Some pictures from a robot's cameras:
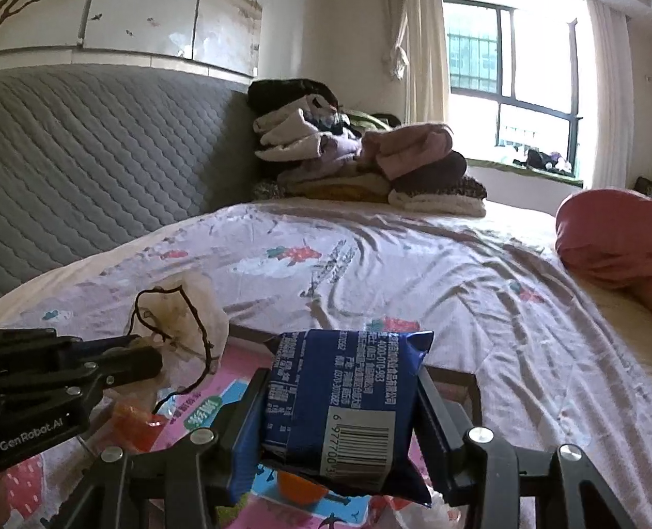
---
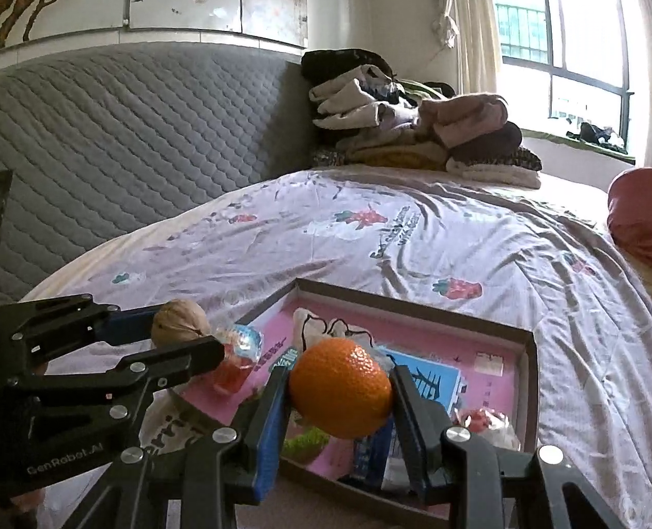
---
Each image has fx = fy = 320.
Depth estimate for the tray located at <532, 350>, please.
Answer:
265 mm
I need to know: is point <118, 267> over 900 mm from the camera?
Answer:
no
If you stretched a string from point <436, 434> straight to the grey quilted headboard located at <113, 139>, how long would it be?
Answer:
916 mm
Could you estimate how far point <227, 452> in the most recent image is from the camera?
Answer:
70 mm
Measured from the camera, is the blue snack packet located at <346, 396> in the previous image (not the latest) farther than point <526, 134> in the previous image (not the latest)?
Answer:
no
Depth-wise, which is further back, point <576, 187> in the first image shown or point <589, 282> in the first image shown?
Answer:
point <576, 187> in the first image shown
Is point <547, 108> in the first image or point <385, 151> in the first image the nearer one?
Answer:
point <385, 151> in the first image
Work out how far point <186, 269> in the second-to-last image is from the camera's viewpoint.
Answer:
575 mm
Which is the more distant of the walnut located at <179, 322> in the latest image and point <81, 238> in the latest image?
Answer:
point <81, 238> in the latest image
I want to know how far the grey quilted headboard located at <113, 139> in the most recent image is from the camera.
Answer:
655 mm
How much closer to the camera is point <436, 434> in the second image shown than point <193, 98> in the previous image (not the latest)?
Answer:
954 mm
